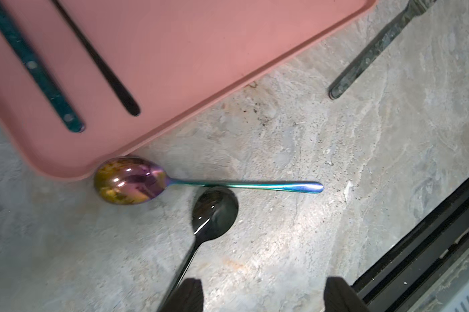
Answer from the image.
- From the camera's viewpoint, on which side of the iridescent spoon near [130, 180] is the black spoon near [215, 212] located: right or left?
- right
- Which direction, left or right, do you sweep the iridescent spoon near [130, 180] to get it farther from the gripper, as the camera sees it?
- left
